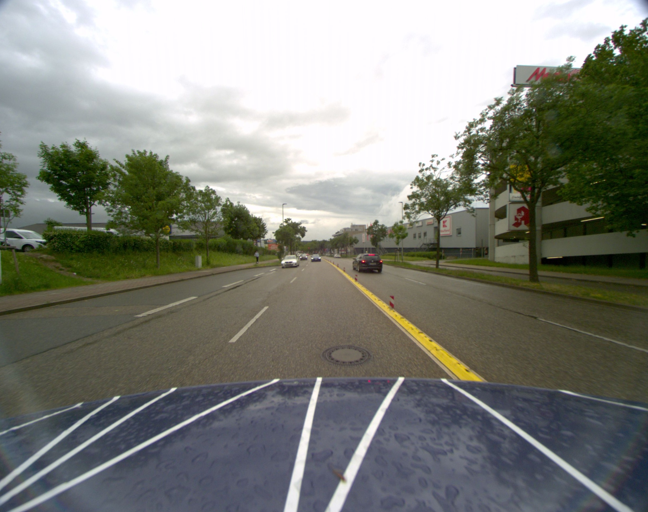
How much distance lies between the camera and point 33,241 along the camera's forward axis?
16649mm

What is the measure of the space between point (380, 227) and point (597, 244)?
76.3 ft

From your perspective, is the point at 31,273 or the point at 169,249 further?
the point at 169,249

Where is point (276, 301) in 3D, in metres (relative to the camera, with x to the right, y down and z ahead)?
(-1.70, 1.63, 8.67)

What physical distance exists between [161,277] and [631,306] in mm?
21953

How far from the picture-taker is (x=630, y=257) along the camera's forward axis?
19.5 metres

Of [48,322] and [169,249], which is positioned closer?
[48,322]

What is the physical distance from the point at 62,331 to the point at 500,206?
34.4m

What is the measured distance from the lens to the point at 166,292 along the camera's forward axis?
11107 mm

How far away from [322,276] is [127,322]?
12078mm

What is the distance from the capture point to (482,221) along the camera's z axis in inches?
1692

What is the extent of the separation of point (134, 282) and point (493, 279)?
1945cm

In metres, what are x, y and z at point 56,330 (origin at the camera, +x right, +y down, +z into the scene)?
(-6.47, 1.80, 5.75)

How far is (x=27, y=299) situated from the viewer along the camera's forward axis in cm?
869

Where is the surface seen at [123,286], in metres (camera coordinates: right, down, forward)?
(-10.14, 1.55, 12.09)

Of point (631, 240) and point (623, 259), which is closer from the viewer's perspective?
point (631, 240)

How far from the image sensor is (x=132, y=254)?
20212 mm

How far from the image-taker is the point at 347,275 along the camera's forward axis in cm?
1604

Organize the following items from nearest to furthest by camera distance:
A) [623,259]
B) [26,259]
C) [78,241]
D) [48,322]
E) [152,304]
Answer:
[48,322], [152,304], [26,259], [78,241], [623,259]

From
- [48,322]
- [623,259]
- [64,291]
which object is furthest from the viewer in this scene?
[623,259]

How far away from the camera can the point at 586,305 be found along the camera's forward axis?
766cm

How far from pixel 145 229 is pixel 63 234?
5291 mm

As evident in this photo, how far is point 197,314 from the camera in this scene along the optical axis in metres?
7.23
